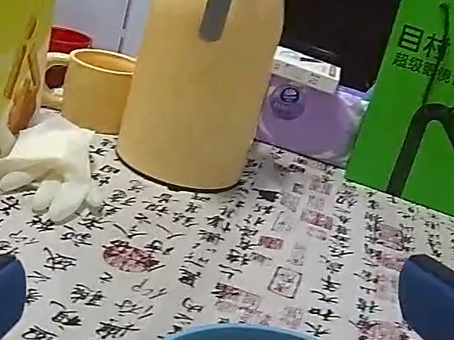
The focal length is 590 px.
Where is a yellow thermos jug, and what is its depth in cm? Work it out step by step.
Location: (205, 65)
Opposite edges: (147, 17), (275, 50)
Apparent size = sqrt((275 - 147)**2 + (50 - 17)**2) = 132 px
Physical size ~ 13.9 cm
Distance from the camera = focal length * physical size / apparent size = 590 * 13.9 / 132 = 62.1 cm
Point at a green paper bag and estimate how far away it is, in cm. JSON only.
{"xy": [441, 104], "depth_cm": 72.7}
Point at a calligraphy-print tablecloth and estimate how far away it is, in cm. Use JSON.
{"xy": [256, 245], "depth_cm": 54.6}
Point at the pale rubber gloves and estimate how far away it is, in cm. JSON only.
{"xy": [52, 171], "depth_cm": 53.0}
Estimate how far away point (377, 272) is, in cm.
55.2
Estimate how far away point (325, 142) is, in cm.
80.7
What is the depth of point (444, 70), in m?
0.717
